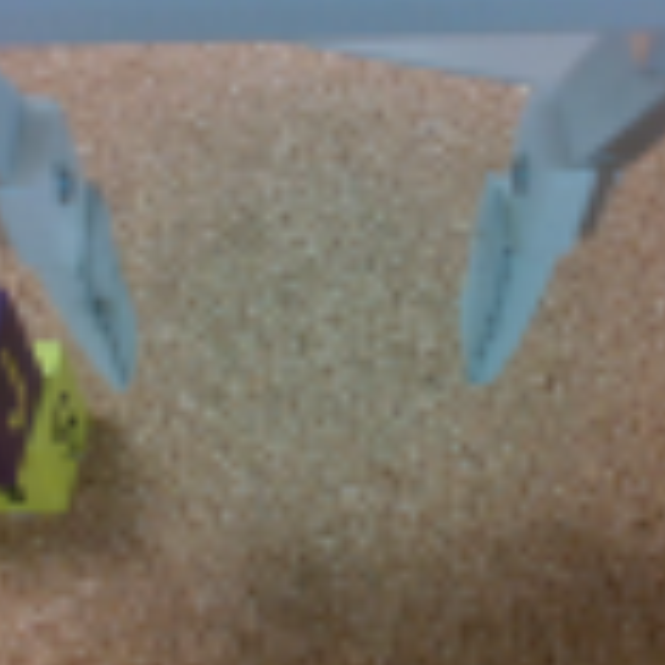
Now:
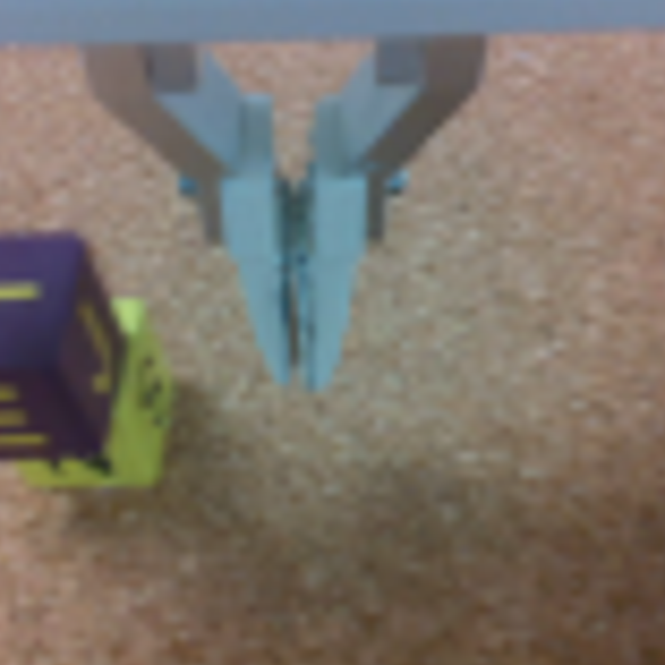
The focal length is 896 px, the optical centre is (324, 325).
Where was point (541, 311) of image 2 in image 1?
[430, 363]
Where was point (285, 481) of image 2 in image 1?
[184, 512]
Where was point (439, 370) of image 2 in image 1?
[333, 414]
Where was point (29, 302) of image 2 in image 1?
out of view
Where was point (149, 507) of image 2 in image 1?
[57, 531]
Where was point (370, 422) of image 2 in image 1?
[267, 459]
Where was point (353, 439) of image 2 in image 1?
[250, 474]
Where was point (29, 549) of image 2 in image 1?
out of view
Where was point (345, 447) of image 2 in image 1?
[241, 482]
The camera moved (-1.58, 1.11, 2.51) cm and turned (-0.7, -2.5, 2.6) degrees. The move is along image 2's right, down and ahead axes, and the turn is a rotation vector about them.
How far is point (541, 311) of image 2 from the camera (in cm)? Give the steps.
In image 1: (430, 363)
Lens distortion: small
Corrected for the turn = (430, 363) rotated by (0.7, 2.5, -2.6) degrees = (471, 346)
Disparity in x = 471 - 541 = -70 px
Pixels from centre = 471 - 324 = 147 px
Depth = (focal length * move right - pixels from centre * move ahead) / disparity = (896 * (-1.58) - 147 * 2.51) / (-70) = (-1415.68 - 368.97) / (-70) = -1784.65 / (-70) = 25.5 cm
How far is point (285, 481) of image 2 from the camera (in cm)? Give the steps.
In image 1: (184, 512)
Lens distortion: small
Corrected for the turn = (184, 512) rotated by (0.7, 2.5, -2.6) degrees = (232, 505)
Disparity in x = 232 - 285 = -53 px
Pixels from centre = 232 - 324 = -92 px
Depth = (focal length * move right - pixels from centre * move ahead) / disparity = (896 * (-1.58) - (-92) * 2.51) / (-53) = (-1415.68 - (-230.92)) / (-53) = -1184.76 / (-53) = 22.4 cm
